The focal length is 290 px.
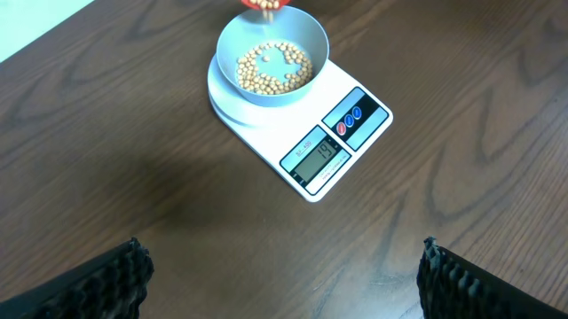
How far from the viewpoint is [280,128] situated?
34.0cm

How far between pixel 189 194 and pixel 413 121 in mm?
292

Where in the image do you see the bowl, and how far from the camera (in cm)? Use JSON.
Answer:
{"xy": [305, 35], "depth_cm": 34.2}

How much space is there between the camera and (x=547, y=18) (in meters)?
0.418

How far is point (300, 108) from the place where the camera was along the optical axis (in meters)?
0.341

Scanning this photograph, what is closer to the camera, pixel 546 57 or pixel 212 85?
pixel 212 85

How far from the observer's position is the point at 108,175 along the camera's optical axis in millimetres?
351

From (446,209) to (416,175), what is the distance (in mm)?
50

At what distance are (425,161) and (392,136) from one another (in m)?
0.049

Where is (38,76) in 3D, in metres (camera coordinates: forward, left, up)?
(0.403, 0.350, 0.118)

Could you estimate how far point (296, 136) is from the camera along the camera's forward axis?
338 mm

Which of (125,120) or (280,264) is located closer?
(280,264)

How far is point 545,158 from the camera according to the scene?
1.135ft

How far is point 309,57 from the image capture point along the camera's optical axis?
1.144 ft

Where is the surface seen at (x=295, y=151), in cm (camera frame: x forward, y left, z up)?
(33.3, -1.1, 0.9)

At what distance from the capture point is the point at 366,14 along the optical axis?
427 millimetres

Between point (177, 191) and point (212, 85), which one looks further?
point (177, 191)

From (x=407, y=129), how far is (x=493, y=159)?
0.351 ft
